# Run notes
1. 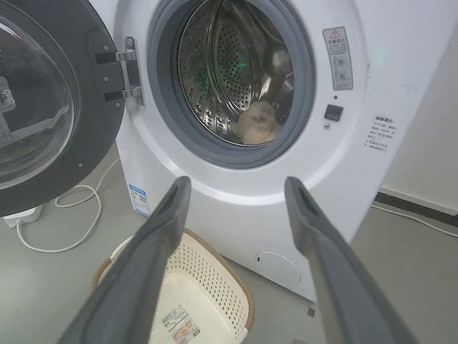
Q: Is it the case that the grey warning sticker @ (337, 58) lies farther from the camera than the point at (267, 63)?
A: no
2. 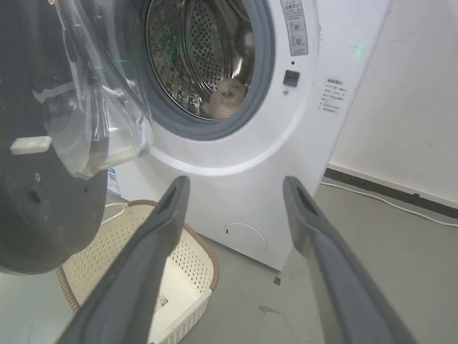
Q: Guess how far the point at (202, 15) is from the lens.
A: 743 mm
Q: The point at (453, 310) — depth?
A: 564 mm
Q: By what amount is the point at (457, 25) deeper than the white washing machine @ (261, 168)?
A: 140 mm
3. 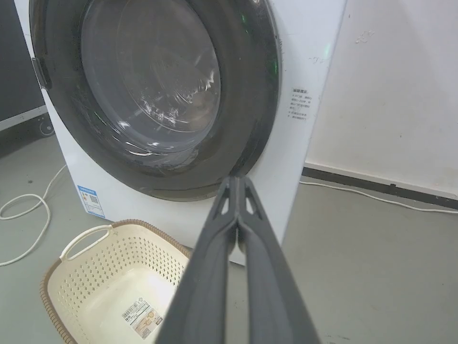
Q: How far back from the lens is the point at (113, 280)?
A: 590 mm
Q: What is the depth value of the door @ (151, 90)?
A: 486 mm
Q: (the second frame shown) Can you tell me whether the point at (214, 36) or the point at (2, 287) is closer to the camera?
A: the point at (2, 287)
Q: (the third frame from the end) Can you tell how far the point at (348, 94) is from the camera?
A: 325 mm
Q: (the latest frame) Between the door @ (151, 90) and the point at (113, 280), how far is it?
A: 476 mm
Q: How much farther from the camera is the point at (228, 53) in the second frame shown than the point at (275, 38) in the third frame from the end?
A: 113 mm
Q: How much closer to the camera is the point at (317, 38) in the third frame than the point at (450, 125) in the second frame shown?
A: 408 mm
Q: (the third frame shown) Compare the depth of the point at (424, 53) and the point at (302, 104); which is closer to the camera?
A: the point at (302, 104)
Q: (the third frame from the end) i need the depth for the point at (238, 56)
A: 758 mm
